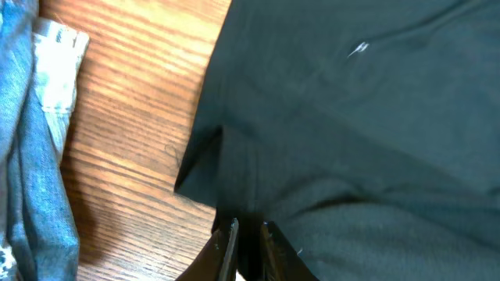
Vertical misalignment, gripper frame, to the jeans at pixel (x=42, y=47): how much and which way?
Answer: Up by 2.2 inches
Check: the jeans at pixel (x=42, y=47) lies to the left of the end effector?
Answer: Yep
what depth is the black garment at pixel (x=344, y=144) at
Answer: 8.3 inches
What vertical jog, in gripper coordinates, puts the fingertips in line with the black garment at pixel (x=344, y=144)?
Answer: Down by 0.9 inches
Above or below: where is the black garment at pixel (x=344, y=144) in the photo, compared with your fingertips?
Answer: Above
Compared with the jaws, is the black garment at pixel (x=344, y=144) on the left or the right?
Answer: Right
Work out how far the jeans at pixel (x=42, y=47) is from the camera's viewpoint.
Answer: 6.2 inches
